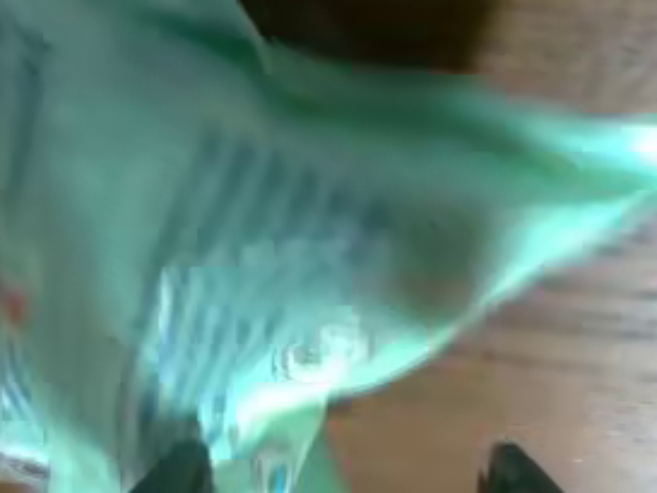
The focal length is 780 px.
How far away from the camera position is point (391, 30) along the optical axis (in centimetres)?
9.8

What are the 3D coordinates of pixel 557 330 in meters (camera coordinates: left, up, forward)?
(-0.038, -0.014, 0.130)

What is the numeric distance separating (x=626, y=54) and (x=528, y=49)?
1.2 cm

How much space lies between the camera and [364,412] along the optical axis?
0.157 m

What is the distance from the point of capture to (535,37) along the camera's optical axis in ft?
0.311

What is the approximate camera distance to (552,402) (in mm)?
143

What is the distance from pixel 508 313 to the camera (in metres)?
0.129

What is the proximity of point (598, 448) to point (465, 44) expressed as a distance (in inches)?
3.52

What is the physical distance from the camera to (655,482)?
15.3 cm

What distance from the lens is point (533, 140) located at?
9.6 cm

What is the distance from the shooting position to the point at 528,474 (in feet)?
0.272

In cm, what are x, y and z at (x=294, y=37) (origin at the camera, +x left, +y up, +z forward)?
(0.4, 2.8, 10.2)

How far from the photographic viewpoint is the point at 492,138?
0.312 ft

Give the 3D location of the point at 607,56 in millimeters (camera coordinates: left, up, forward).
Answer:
(-35, 24, 95)
